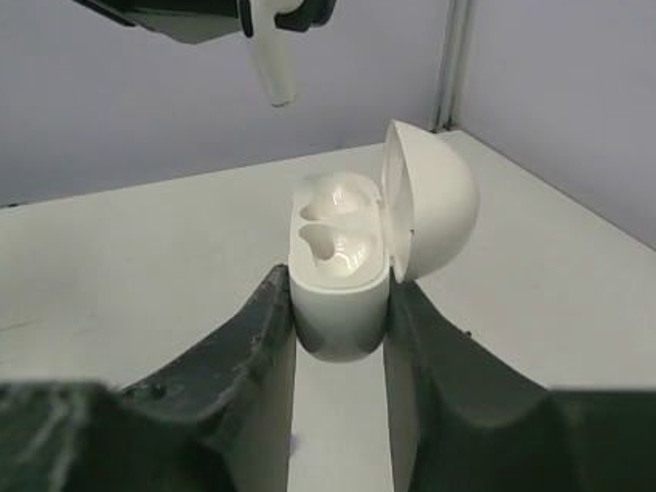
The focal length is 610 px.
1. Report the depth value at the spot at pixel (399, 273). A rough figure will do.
12 centimeters
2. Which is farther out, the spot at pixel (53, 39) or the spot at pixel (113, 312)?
The spot at pixel (53, 39)
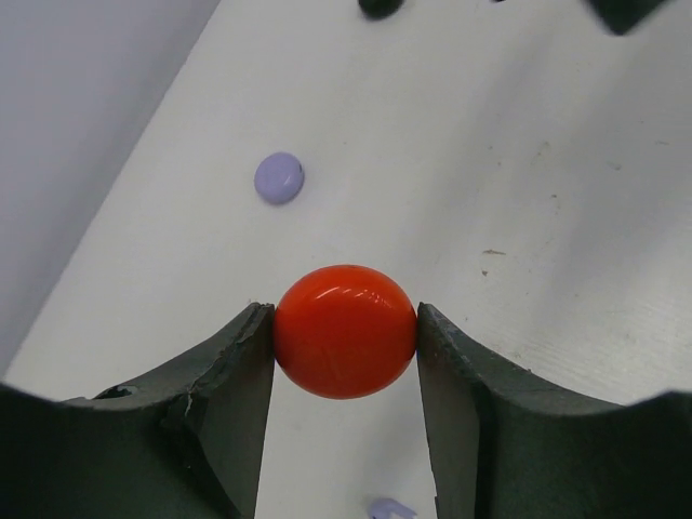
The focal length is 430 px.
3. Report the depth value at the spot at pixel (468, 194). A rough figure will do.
33 centimeters
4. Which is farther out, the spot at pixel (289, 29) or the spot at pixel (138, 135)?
The spot at pixel (138, 135)
